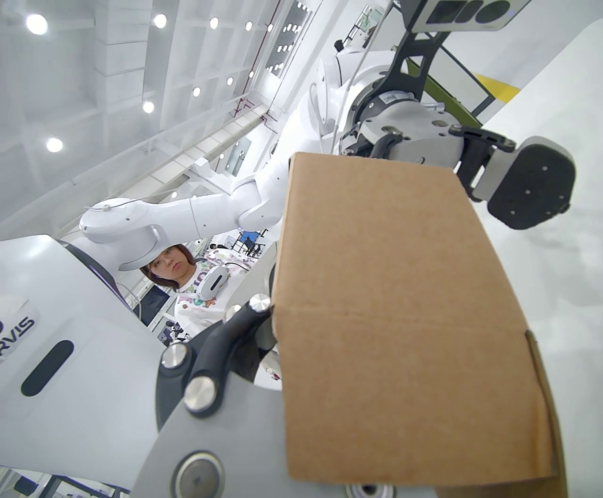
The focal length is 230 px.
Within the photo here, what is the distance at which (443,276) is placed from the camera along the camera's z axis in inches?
2.79

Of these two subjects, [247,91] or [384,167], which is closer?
[384,167]

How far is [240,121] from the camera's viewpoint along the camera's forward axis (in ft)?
19.84

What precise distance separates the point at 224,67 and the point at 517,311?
6697mm

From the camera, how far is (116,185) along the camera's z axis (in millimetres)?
4316

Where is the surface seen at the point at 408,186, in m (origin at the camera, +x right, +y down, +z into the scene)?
(0.050, -0.022, 0.098)

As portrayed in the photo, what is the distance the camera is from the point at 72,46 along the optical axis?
102.37 inches

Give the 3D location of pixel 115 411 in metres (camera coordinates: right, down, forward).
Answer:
(-0.255, 0.246, 0.283)

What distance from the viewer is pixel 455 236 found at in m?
0.08

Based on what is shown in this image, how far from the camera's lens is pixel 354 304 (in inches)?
2.51

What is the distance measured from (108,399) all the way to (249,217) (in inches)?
13.85

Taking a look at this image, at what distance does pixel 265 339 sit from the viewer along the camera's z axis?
79 mm

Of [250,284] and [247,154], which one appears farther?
[247,154]

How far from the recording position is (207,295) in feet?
2.87

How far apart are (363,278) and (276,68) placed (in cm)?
709.6

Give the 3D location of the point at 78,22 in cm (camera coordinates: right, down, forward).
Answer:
(-280.0, -273.2, 243.1)

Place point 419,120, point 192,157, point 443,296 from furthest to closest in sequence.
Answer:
1. point 192,157
2. point 419,120
3. point 443,296

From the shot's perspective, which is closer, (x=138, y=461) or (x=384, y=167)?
(x=384, y=167)

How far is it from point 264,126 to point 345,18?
2.93 m

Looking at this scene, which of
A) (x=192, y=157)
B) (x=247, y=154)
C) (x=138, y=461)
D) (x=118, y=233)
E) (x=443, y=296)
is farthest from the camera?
(x=247, y=154)

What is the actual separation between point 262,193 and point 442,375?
1.305 ft

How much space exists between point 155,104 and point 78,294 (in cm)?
542.2

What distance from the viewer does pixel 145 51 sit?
3543 mm
